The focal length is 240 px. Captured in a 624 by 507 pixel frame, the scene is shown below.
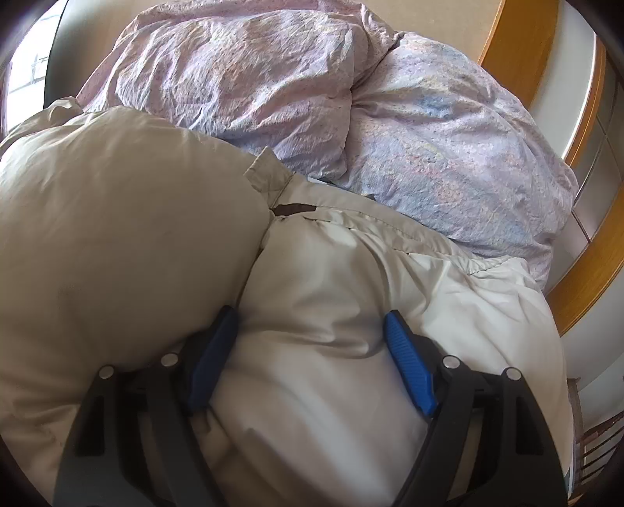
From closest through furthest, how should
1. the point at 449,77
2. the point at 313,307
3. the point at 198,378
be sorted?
the point at 198,378 < the point at 313,307 < the point at 449,77

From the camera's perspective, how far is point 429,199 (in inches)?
12.73

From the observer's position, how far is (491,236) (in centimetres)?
32.0

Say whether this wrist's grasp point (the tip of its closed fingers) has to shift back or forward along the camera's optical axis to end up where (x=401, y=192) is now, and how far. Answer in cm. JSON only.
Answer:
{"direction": "forward", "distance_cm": 20.4}

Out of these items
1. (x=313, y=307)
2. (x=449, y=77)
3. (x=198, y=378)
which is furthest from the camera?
(x=449, y=77)

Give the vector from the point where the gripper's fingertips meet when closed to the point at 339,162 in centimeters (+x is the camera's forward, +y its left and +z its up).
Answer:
(19.5, -4.0, 17.0)

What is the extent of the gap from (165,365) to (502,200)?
444 millimetres

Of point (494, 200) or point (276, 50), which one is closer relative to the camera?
point (276, 50)

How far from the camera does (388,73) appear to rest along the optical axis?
0.949ft

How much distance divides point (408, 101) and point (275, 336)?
1.263ft

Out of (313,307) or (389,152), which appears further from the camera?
(389,152)

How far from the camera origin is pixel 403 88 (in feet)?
0.93

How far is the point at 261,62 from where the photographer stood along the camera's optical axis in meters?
0.25

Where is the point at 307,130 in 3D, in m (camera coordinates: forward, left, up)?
(0.289, 0.004, 0.165)

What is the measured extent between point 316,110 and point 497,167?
0.30 meters

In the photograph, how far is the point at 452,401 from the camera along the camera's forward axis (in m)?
0.05

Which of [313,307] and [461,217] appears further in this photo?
[461,217]

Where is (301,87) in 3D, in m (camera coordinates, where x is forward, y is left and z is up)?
(0.270, 0.013, 0.228)

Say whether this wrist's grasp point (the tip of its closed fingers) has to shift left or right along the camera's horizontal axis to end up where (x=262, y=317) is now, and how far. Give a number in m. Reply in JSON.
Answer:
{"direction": "left", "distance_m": 0.023}

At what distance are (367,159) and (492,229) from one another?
242mm

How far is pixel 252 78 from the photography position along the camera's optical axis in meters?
0.26

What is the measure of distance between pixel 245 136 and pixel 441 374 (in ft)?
1.11

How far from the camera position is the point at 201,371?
0.07 metres

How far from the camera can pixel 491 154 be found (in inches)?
10.98

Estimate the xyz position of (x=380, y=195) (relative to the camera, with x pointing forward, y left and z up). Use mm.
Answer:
(341, -104, 89)

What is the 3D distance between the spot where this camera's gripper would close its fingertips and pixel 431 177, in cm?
29.4

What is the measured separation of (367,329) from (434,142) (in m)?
0.34
